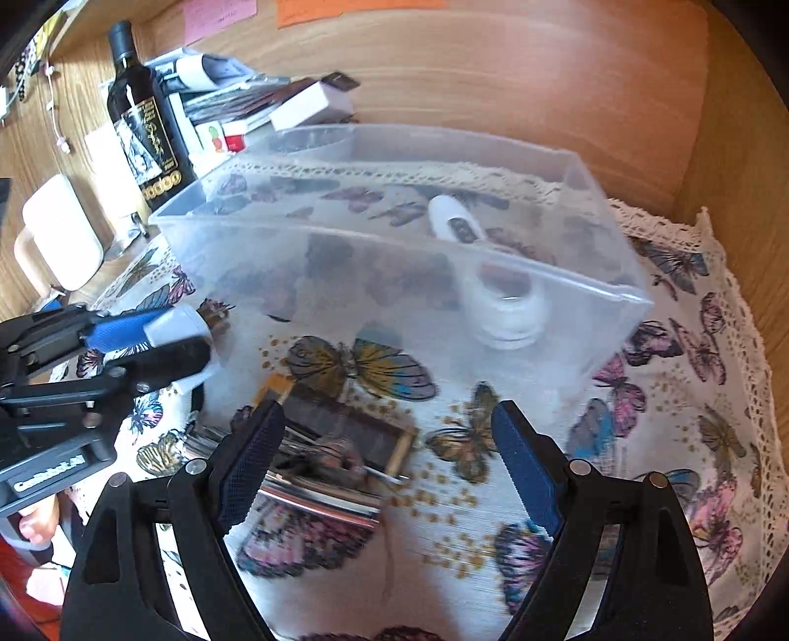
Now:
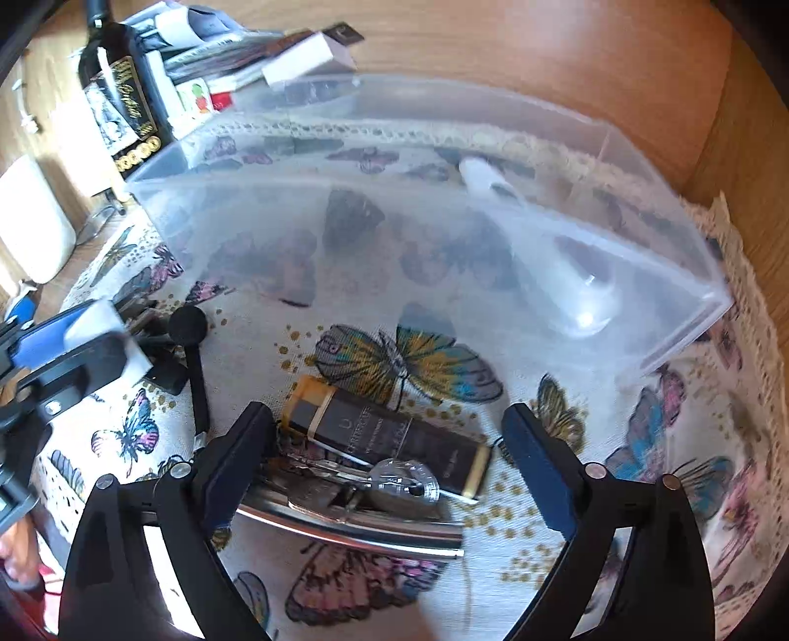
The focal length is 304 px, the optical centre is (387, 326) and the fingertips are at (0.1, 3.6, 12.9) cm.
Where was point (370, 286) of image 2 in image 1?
[339, 306]
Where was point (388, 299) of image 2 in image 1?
[353, 316]
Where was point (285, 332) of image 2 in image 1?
[268, 339]
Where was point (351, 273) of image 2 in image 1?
[325, 296]
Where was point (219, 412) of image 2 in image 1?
[211, 397]
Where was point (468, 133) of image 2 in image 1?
[449, 171]
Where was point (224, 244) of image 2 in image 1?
[228, 270]
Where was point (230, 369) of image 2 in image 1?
[223, 366]
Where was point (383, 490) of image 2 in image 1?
[319, 460]
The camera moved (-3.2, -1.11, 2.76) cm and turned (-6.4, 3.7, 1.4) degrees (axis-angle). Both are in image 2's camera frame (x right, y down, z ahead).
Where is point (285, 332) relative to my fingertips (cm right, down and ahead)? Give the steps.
Same point in image 1: (268, 339)
Lens distortion: too large to triangulate
Depth by eye ≈ 13.1 cm
Right of the camera ≈ -4.6 cm
Down from the camera ≈ 0.3 cm
From the fingertips = (right, down, depth) - fingertips = (-4.6, 0.3, 13.1) - (0.1, 3.6, 12.9) = (-4.7, -3.3, 0.2) cm
Between the fingers? no
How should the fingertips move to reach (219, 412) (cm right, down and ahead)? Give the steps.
Same point in image 1: (211, 397)
Lens distortion: noticeable, but triangulation still works here
With the camera's turn undone = (211, 397) rotated by (6.4, -3.7, -1.4) degrees = (189, 369)
Shift in y = 369 - 412 = -43 px
Pixels from centre = 369 - 326 = 43 px
Depth = (focal length * move down - pixels from centre * move ahead) / shift = (304 * (-1.11) - 43 * 2.76) / (-43) = (-337.44 - 118.68) / (-43) = -456.12 / (-43) = 10.6 cm
Right of the camera ≈ -6.9 cm
Down from the camera ≈ 3.5 cm
From the fingertips = (right, down, depth) - fingertips = (-6.9, 3.5, 10.6) - (0.1, 3.6, 12.9) = (-7.0, -0.1, -2.3) cm
Between the fingers? no
